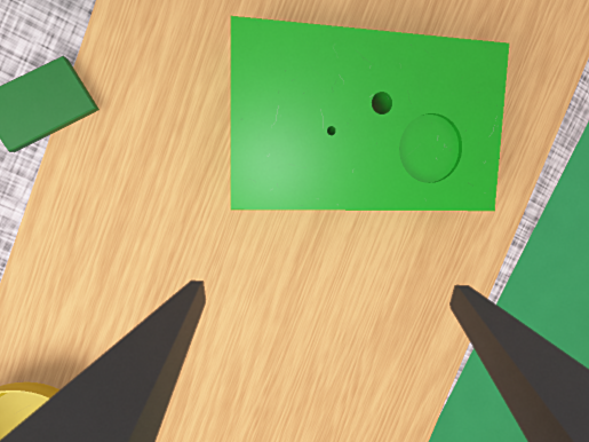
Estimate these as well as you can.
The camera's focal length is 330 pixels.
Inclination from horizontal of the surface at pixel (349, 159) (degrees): 0
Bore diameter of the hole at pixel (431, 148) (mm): 50
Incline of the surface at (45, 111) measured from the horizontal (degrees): 0
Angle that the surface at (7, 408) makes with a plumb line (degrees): 90
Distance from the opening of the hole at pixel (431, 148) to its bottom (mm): 4
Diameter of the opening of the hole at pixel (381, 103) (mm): 16
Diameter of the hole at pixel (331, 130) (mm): 6
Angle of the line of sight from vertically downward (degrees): 12
